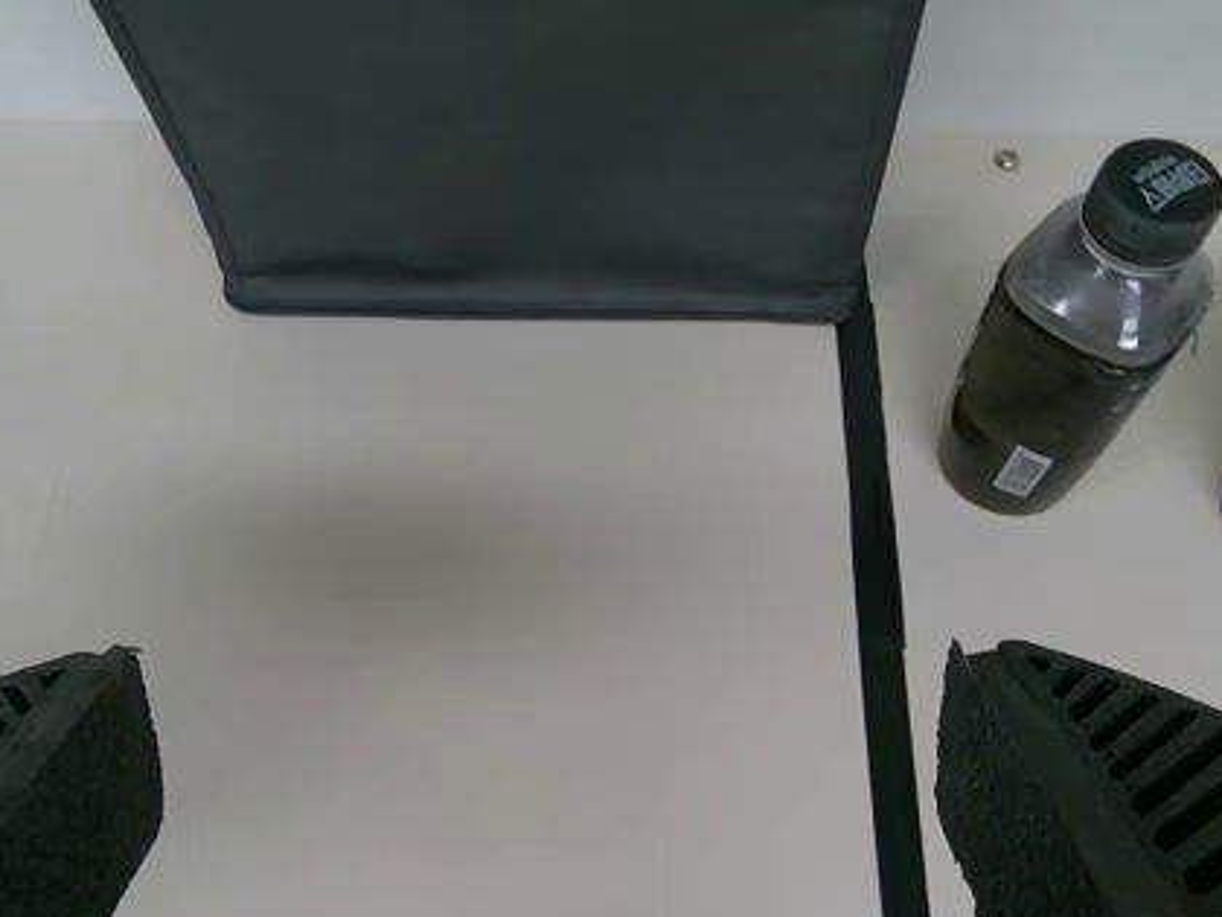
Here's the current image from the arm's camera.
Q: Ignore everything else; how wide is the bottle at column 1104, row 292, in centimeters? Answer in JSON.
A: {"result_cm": 6.5}
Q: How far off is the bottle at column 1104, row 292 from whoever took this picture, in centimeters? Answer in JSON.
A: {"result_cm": 38.3}
